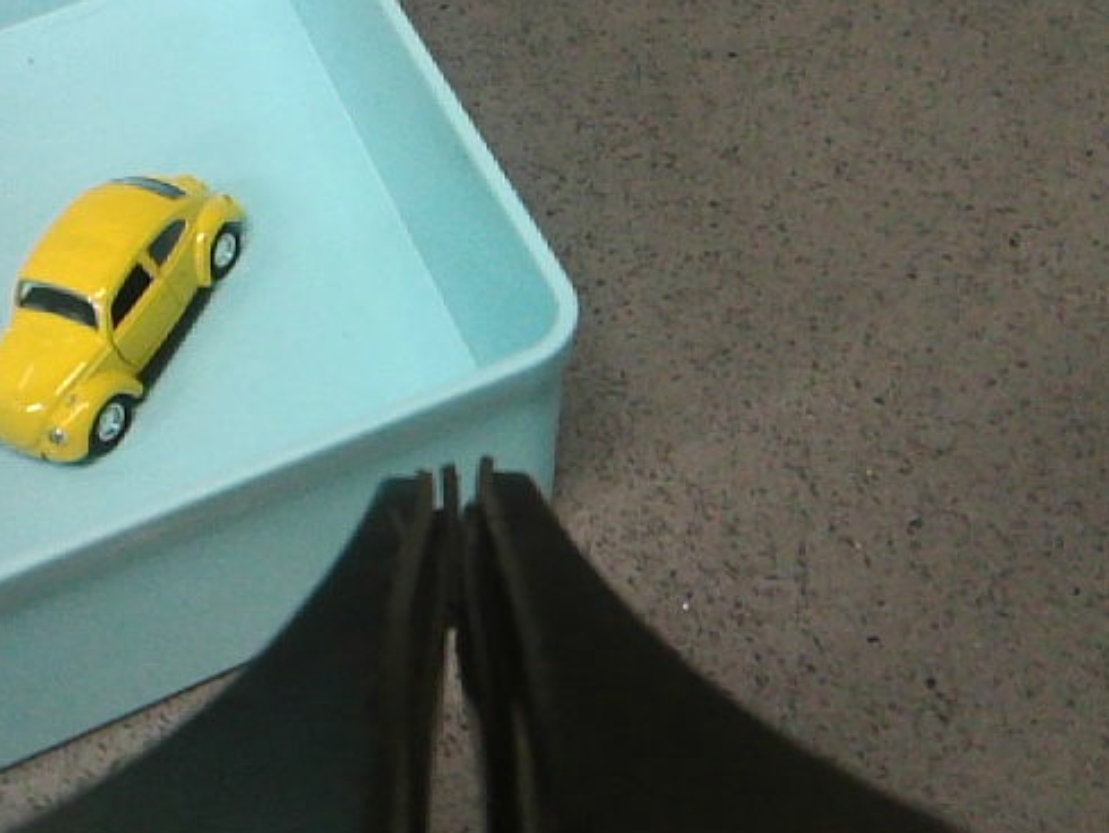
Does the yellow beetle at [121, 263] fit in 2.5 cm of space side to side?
no
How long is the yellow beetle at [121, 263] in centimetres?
9.8
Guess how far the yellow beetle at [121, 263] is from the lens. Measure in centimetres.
33.1
